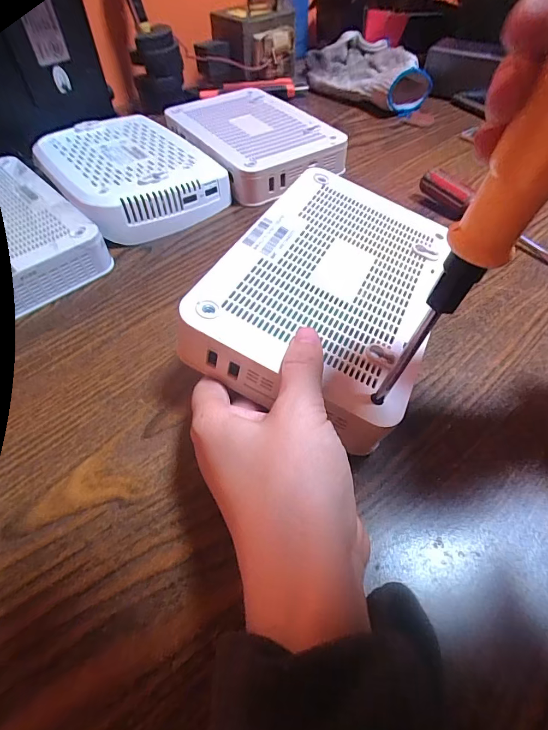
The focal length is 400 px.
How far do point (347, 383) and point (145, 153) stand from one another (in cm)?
29.8

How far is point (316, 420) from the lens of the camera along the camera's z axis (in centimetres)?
14.7

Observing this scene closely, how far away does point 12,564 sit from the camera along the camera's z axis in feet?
0.59

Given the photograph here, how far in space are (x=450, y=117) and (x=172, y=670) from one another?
57.1 centimetres

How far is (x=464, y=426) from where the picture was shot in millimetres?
221

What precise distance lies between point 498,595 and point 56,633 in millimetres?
186

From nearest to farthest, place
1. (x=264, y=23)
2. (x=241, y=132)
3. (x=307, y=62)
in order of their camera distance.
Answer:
(x=241, y=132) < (x=264, y=23) < (x=307, y=62)

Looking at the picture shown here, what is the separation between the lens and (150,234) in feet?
1.07

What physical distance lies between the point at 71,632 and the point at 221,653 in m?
0.06

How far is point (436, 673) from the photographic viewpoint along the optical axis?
0.503 ft

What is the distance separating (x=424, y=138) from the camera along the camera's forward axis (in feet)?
1.44

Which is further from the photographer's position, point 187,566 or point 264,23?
point 264,23

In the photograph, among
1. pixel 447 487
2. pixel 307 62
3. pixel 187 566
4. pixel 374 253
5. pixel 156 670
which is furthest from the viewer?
pixel 307 62

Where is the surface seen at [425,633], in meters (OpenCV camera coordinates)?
(0.062, 0.110, 0.162)

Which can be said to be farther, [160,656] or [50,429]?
[50,429]

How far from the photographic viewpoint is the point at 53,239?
0.927ft

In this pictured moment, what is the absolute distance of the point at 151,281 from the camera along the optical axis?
0.30m

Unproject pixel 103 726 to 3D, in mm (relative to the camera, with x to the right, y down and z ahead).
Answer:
(-62, 132, 145)

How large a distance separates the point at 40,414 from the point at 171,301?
11.2cm

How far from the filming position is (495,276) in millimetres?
296

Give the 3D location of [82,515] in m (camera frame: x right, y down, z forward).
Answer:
(-0.093, 0.073, 0.192)

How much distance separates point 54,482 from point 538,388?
0.898 feet

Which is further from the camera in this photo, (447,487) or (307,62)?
(307,62)
